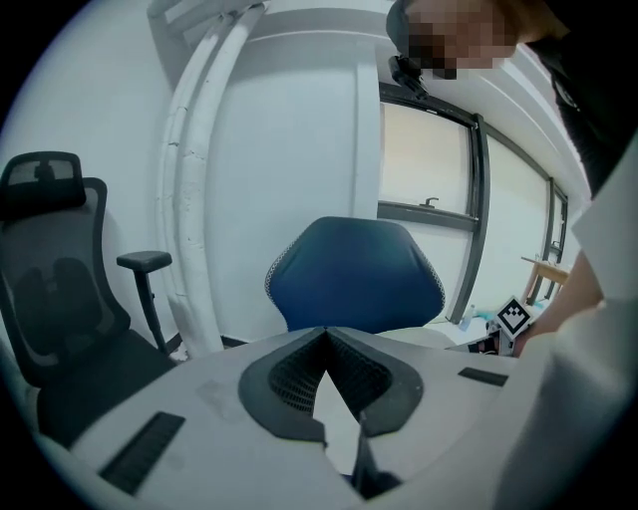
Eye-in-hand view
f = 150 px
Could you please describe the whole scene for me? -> This is a wide, fisheye view of a white-walled room with a black mesh office chair on the left, a blue-backed chair in the middle and dark-framed window panels on the right. A person with a blurred face leans in at the upper right, near a black-and-white square marker, and dark gripper parts are in the foreground above a pale surface.
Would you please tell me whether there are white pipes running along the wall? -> Yes, there are white pipes running up the wall.
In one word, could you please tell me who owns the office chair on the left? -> Unknown
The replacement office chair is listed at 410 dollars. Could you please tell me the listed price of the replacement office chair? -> The replacement office chair is listed at 410 dollars.
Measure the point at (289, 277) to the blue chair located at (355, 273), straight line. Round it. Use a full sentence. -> The vector from the point at (289, 277) to the blue chair located at (355, 273) has a length of 17 cm.
